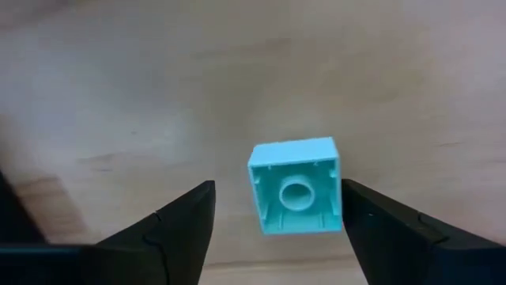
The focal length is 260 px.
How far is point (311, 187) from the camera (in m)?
0.09
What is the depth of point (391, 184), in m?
0.11
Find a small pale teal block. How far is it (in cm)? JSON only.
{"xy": [294, 167], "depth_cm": 9.4}
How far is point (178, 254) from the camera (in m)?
0.07
